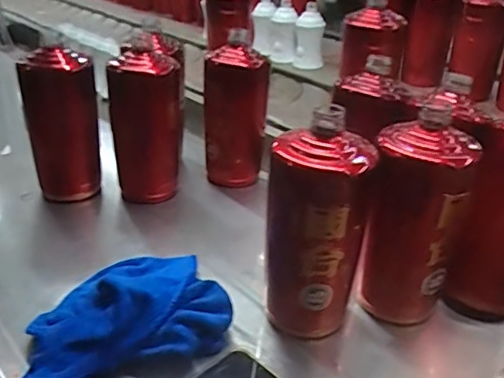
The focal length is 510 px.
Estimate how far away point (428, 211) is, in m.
0.411
